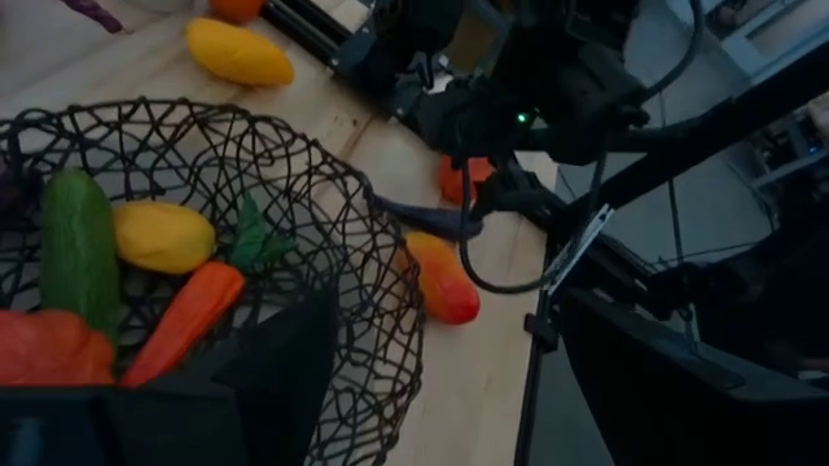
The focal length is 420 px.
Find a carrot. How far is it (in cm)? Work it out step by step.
Location: (181, 322)
Opposite edges: (163, 314), (198, 341)
Apparent size = sqrt((198 - 163)**2 + (341 - 314)**2) = 44 px
Real size ~ 3.2 cm
Distance = focal length * real size / apparent size = 420 * 3.2 / 44 = 30.5 cm
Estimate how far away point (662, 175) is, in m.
0.544
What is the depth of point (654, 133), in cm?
51.8
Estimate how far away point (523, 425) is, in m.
0.492
